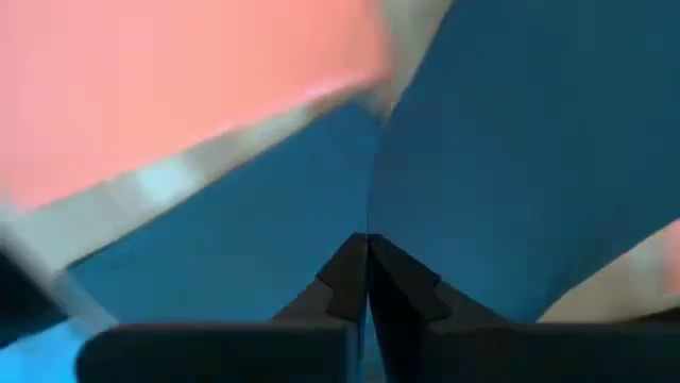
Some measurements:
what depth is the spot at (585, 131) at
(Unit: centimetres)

20.3 cm or so.

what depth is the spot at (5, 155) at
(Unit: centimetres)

26.6 cm or so.

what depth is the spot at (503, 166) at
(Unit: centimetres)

21.4 cm or so.

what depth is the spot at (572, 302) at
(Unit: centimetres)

25.1 cm or so.

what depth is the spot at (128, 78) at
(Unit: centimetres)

22.8 cm or so.

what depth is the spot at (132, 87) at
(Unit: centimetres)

23.0 cm or so.

